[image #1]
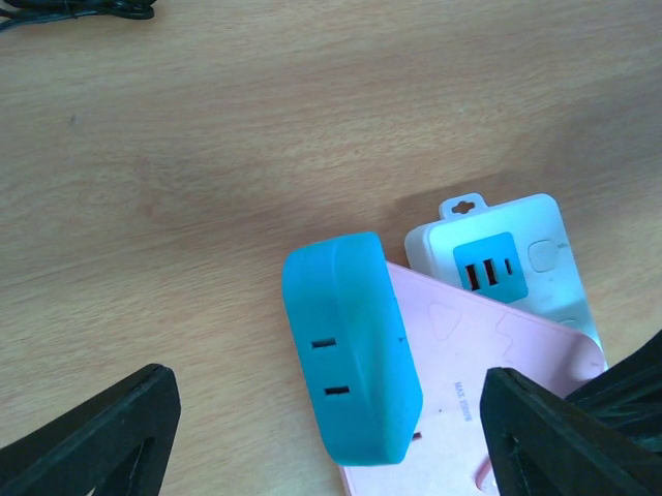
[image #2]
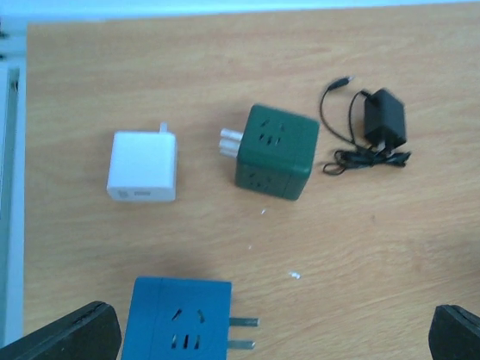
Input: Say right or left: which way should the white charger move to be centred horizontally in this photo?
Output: right
